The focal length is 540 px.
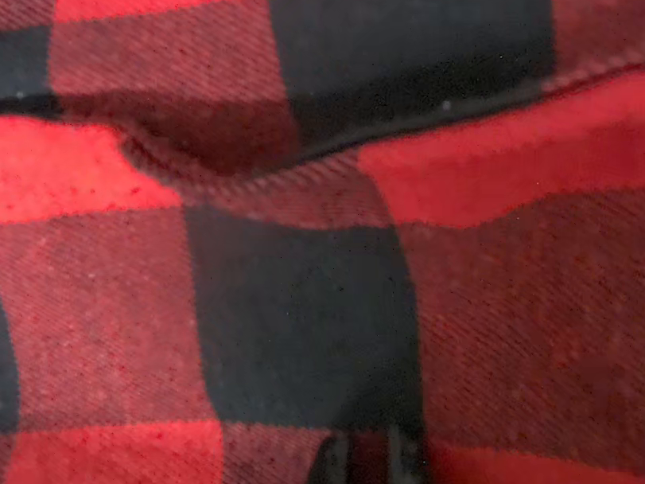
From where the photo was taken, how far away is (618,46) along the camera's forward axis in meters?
0.076

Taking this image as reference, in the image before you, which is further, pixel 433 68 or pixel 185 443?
pixel 185 443

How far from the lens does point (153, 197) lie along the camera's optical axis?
0.311ft

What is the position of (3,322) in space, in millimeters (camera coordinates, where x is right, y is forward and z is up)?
(-56, 104, -13)

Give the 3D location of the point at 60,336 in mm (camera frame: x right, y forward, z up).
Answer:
(-46, 103, -15)

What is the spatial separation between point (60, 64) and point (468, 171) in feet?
0.231

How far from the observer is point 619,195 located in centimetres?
8.4

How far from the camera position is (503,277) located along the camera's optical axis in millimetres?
91

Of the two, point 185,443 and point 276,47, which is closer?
point 276,47

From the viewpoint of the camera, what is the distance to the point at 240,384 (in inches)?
4.02

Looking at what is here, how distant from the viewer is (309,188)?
0.089 m

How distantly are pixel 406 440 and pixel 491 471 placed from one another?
0.055ft

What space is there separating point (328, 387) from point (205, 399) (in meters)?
0.023

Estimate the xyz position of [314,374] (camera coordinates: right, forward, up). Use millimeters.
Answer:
(-1, 100, -21)

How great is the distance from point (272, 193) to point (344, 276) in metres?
0.019

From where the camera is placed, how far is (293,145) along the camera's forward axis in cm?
9.1

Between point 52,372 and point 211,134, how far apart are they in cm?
5.1

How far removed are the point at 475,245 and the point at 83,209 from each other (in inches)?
2.66

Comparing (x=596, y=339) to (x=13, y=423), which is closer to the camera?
(x=596, y=339)

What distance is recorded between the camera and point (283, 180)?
0.088 m

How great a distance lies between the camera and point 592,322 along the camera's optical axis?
0.296 feet
